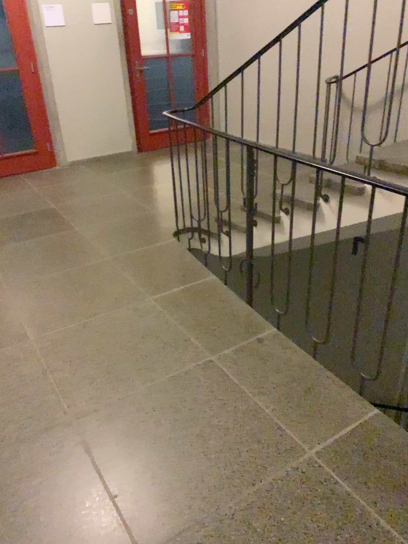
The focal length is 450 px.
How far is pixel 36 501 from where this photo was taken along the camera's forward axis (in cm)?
155

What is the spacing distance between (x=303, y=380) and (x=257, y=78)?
71.0 inches

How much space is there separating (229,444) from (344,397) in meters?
0.54

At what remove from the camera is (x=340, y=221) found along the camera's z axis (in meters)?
2.50

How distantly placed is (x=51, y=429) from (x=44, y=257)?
1.72 m

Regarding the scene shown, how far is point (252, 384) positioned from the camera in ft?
6.62

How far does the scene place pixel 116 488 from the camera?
5.17 feet

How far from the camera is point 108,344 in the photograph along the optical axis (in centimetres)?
233

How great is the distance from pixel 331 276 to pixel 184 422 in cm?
91

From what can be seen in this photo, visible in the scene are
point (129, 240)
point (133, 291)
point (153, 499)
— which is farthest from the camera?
point (129, 240)

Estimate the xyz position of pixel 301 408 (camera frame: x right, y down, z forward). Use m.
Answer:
(0.41, 0.59, 1.88)

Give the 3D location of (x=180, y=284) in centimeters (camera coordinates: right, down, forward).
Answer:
(-14, 12, 284)

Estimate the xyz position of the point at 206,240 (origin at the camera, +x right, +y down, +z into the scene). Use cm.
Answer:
(2, -19, 338)

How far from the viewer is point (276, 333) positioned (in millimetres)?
2309

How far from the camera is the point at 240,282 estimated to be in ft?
9.21

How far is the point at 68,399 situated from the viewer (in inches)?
77.7

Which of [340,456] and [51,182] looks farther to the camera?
[51,182]

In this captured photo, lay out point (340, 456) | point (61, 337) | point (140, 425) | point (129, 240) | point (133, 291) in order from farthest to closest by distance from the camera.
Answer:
point (129, 240)
point (133, 291)
point (61, 337)
point (140, 425)
point (340, 456)

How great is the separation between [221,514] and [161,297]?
4.68 ft

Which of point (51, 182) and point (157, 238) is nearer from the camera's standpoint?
point (157, 238)

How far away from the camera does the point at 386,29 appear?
396 cm

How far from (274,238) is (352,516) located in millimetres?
1538

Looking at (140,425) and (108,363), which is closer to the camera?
(140,425)
